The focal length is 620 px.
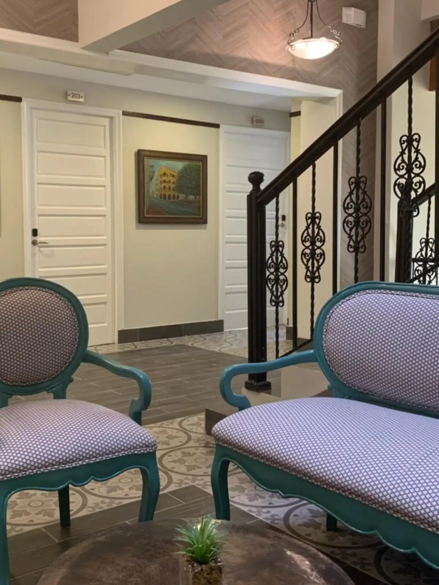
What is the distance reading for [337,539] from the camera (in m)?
2.41

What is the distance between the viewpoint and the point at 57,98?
19.2 ft

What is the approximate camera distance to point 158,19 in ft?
12.0

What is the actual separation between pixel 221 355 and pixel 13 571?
13.0ft

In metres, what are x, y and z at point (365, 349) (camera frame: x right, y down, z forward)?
(0.55, 0.22, 2.40)

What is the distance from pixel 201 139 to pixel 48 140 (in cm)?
183

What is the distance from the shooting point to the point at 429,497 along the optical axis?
1.62 meters

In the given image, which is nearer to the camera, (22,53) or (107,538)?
(107,538)

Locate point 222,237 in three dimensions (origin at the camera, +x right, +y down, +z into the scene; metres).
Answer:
(0.03, -0.64, 7.24)

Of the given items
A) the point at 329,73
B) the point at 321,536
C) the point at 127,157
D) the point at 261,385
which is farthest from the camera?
the point at 127,157

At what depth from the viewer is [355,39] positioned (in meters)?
5.52

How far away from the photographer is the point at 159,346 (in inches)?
255

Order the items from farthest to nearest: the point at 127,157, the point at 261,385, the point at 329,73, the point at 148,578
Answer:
the point at 127,157
the point at 329,73
the point at 261,385
the point at 148,578

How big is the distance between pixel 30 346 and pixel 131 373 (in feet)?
1.43

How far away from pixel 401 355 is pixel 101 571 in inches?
52.5

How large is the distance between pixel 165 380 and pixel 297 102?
136 inches

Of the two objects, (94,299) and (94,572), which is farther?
(94,299)

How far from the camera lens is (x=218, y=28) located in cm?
466

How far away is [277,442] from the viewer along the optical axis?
2038 millimetres

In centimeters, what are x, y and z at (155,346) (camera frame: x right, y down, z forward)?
(-67, 56, 641)

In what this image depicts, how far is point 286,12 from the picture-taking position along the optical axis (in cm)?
498

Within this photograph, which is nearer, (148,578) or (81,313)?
(148,578)

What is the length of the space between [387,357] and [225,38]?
327cm
